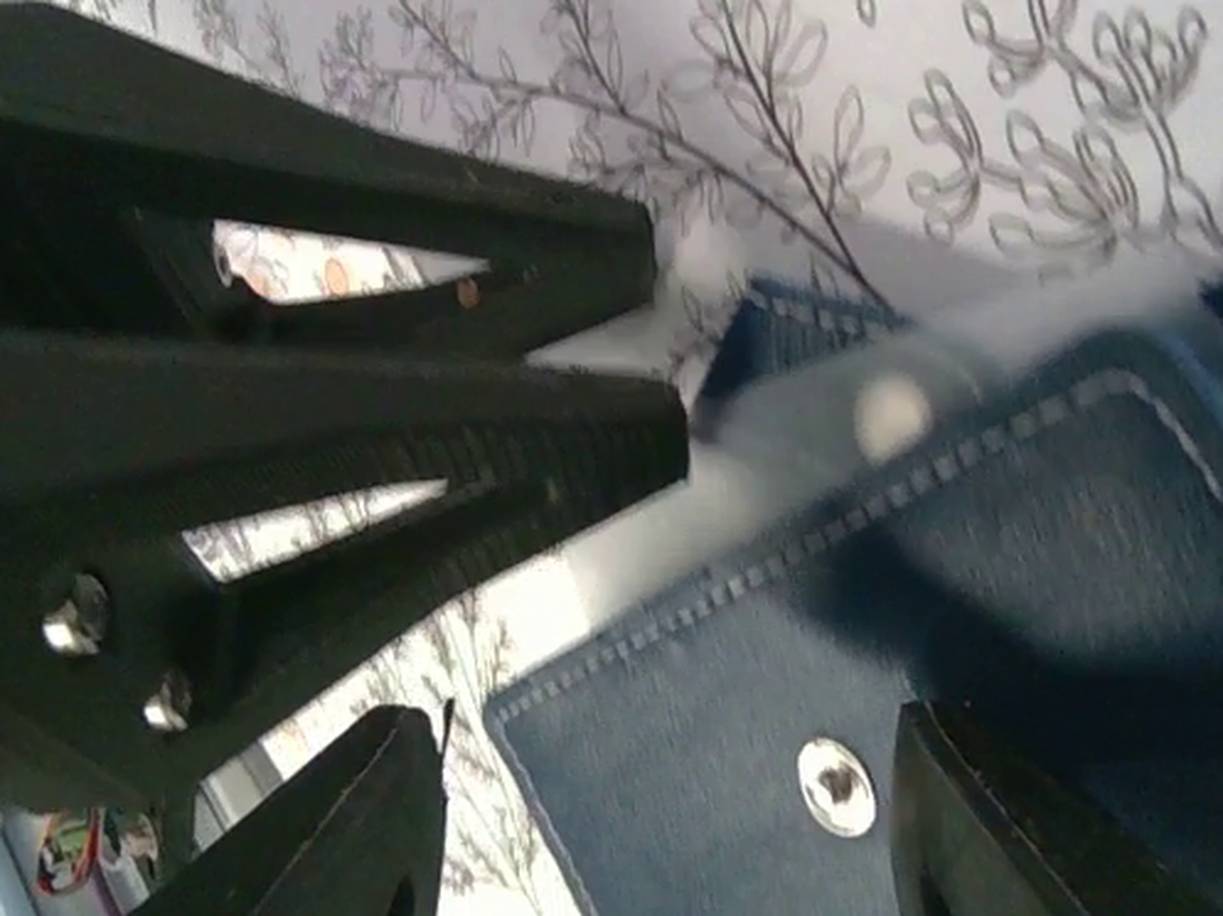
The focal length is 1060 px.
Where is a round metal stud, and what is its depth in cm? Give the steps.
Position in the image: (840, 794)
Opposite edges: (812, 740), (861, 837)
Span in the image = sqrt((861 - 812)^2 + (837 - 740)^2) = 109 px
Actual span: about 1.2 cm
Distance from the camera = focal length * actual span / span in the image = 1060 * 1.2 / 109 = 11.7 cm
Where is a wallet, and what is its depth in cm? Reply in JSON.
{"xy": [1143, 570], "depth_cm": 9.4}
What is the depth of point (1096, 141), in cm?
9.5
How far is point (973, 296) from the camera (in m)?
0.11
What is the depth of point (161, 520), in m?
0.09
